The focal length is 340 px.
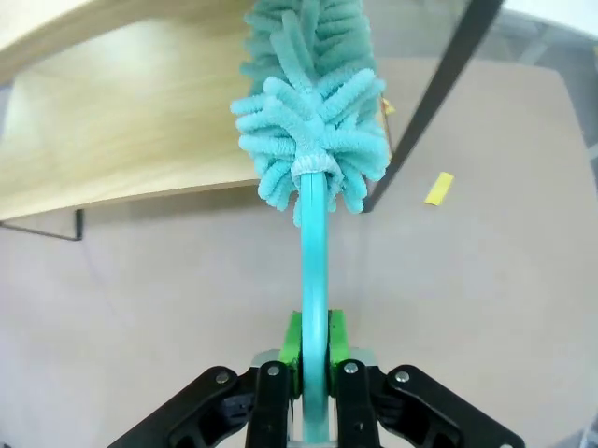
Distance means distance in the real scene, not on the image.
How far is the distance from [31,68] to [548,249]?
0.703 m

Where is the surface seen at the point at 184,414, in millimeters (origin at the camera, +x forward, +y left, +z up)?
(84, 33, -53)

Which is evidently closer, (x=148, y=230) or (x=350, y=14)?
(x=350, y=14)

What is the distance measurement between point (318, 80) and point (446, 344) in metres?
0.359

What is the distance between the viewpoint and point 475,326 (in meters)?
0.368

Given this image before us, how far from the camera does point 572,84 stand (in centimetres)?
41.9

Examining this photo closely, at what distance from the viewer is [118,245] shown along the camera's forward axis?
40.9 centimetres

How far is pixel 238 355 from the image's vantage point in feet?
1.259

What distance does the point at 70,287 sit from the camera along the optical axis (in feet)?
1.337

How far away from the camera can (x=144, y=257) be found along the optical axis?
15.95 inches

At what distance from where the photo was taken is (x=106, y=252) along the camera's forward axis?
1.344ft

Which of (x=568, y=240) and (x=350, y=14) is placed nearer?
(x=350, y=14)

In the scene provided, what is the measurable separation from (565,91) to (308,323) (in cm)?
58.3

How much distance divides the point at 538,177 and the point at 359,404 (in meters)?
0.453

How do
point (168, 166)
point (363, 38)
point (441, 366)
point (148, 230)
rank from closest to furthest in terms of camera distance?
point (363, 38) → point (168, 166) → point (441, 366) → point (148, 230)

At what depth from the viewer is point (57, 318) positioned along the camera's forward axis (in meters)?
0.404

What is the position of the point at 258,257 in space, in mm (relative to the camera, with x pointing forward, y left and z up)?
(396, 46, -30)

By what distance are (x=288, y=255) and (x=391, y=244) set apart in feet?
0.404

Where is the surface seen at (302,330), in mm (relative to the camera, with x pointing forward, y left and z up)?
(118, -2, -36)

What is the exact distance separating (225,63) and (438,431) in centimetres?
28.2

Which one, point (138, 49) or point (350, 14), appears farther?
point (138, 49)

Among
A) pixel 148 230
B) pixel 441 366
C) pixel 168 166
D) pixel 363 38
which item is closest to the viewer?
pixel 363 38

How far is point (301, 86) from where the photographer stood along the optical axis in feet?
0.403
